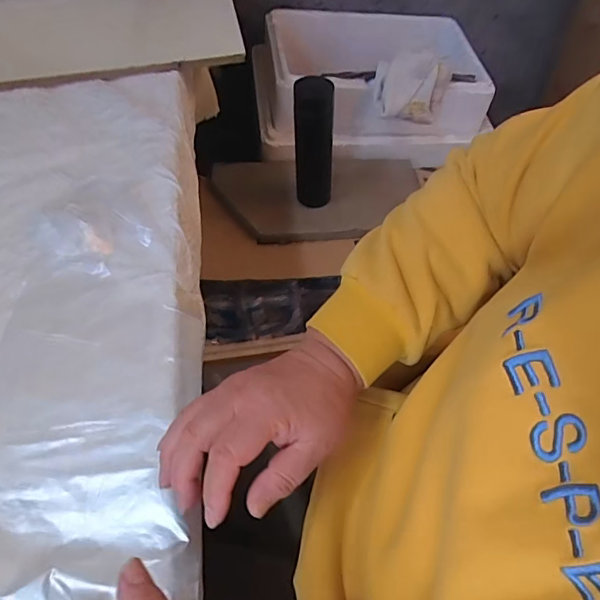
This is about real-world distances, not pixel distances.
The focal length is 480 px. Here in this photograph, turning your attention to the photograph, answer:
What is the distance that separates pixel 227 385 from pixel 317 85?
1.766ft

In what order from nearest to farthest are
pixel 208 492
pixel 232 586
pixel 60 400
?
pixel 208 492 → pixel 60 400 → pixel 232 586

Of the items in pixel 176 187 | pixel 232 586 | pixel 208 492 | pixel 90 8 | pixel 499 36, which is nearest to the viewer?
pixel 208 492

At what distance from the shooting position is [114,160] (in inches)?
22.87

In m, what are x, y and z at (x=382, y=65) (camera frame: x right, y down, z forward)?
(0.146, -0.406, 0.840)

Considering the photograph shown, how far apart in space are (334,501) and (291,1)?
3.347 ft

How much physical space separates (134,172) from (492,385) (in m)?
0.481

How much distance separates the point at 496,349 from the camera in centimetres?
23.2

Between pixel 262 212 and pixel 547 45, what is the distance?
2.780 feet

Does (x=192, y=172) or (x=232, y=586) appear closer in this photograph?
(x=232, y=586)

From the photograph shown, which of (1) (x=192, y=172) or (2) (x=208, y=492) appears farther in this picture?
(1) (x=192, y=172)

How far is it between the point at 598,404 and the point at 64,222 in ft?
1.632

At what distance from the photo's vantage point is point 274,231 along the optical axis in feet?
2.722

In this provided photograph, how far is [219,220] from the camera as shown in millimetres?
844

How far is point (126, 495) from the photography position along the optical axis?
1.251 feet

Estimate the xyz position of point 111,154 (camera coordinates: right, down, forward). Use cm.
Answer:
(-21.7, -16.9, 58.6)

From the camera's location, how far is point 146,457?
1.288ft

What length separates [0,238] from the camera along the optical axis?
535 mm

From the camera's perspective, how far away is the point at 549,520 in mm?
191

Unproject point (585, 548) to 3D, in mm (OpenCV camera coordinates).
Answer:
(109, 95, 173)

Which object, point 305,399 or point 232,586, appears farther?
point 232,586

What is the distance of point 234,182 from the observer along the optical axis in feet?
2.915

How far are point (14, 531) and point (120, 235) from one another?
28.0 centimetres
